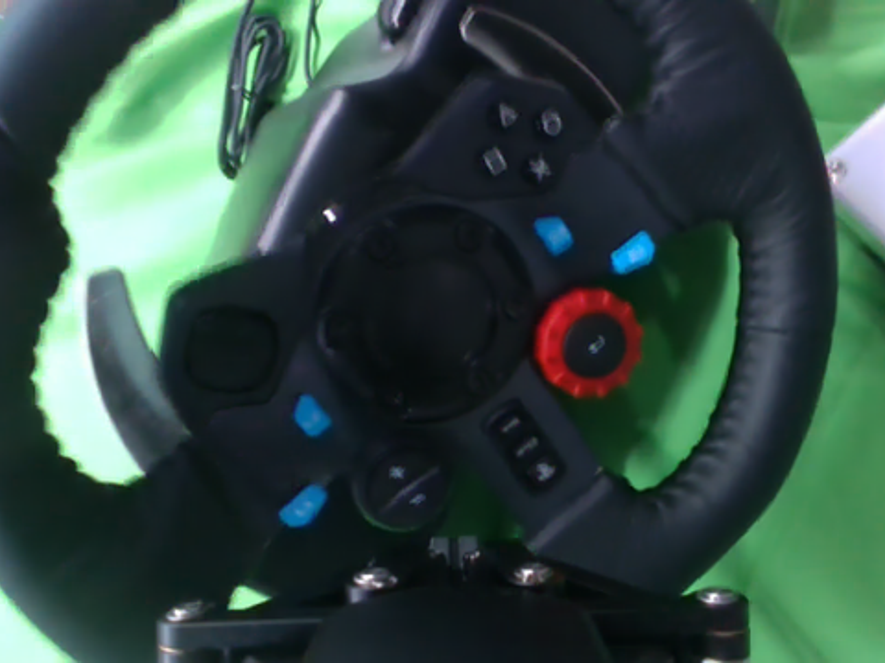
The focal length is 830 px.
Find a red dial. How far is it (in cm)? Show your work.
Pixel: (587, 330)
Endpoints: (589, 290), (589, 396)
Apparent size = 396 - 290 = 106 px
Actual size: about 3.6 cm
Depth = focal length * actual size / apparent size = 830 * 3.6 / 106 = 28.2 cm
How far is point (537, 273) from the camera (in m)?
0.27
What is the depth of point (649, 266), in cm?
39.8
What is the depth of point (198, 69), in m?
0.54
